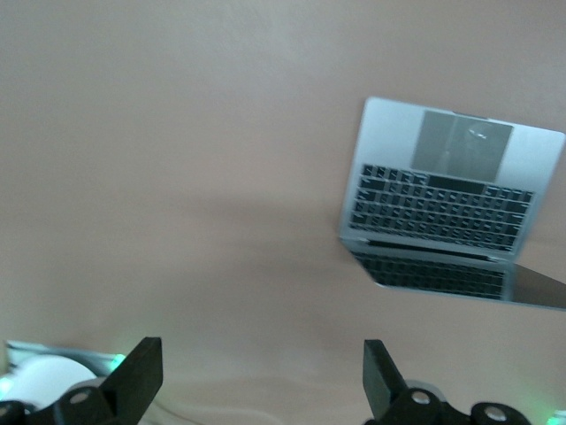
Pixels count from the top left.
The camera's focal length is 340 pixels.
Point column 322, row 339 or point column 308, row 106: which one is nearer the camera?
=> Point column 308, row 106.
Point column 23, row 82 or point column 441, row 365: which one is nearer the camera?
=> Point column 23, row 82.
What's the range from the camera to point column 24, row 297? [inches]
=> Approx. 21.6 in.
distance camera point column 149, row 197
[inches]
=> Approx. 20.0 in.
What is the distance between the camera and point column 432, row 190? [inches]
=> Approx. 20.3 in.
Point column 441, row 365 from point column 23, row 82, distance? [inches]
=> Approx. 31.2 in.
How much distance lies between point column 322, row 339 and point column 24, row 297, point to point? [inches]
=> Approx. 19.5 in.
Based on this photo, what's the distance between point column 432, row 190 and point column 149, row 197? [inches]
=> Approx. 16.6 in.
